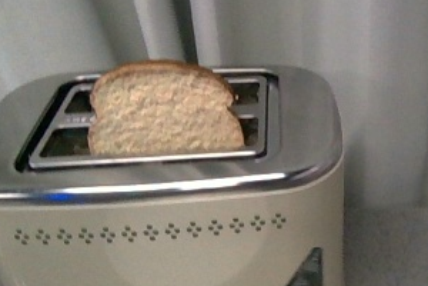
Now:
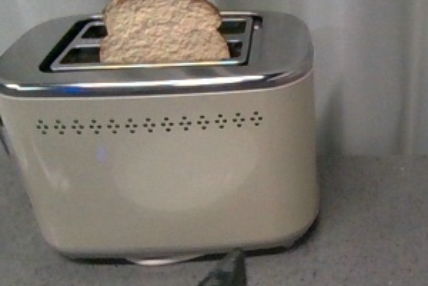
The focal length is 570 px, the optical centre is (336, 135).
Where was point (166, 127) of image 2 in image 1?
[171, 235]
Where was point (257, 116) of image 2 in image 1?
[280, 218]
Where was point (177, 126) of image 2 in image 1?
[184, 233]
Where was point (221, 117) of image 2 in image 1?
[237, 222]
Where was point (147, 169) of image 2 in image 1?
[149, 276]
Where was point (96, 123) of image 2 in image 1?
[87, 232]
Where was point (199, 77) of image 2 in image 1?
[209, 177]
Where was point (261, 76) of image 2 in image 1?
[284, 174]
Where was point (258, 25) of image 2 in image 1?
[274, 88]
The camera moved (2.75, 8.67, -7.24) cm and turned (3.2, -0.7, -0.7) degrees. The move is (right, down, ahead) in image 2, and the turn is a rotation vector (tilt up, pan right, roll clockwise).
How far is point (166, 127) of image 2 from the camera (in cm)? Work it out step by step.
In image 1: (171, 235)
Lens distortion: small
Without the rotation = (171, 235) rotated by (-3.2, 0.7, 0.7) degrees = (175, 266)
Shift in y = 266 - 127 = 139 px
Pixels from centre = 266 - 135 = 131 px
Depth = (focal length · move down - pixels from centre · move ahead) / shift = (570 · 8.67 - 131 · (-7.24)) / 139 = (4941.9 - (-948.44)) / 139 = 5890.34 / 139 = 42.4 cm
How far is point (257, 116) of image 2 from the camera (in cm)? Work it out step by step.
In image 1: (280, 218)
Lens distortion: small
Without the rotation = (280, 218) rotated by (-3.2, 0.7, 0.7) degrees = (285, 250)
Shift in y = 250 - 116 = 134 px
Pixels from centre = 250 - 135 = 115 px
Depth = (focal length · move down - pixels from centre · move ahead) / shift = (570 · 8.67 - 115 · (-7.24)) / 134 = (4941.9 - (-832.6)) / 134 = 5774.5 / 134 = 43.1 cm
